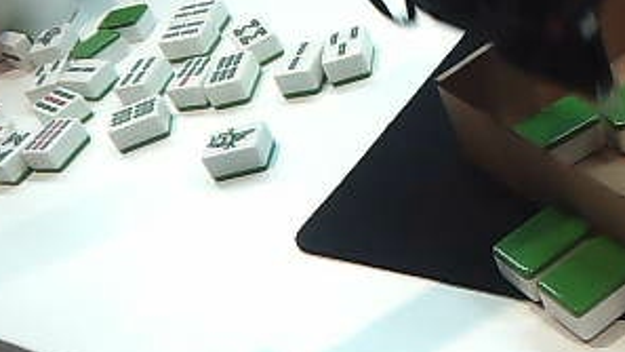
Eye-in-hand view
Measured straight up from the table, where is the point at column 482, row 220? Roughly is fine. 0 centimeters
